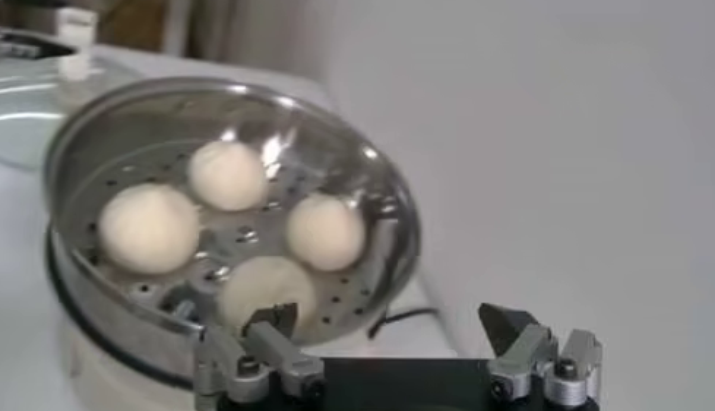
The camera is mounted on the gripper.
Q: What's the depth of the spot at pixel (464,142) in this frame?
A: 0.686m
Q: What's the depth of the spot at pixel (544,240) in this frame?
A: 0.542m
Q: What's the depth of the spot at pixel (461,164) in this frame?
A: 0.691m
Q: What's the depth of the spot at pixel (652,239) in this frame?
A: 0.425m
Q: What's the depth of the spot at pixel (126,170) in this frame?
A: 0.412m
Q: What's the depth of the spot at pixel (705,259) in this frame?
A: 0.383m
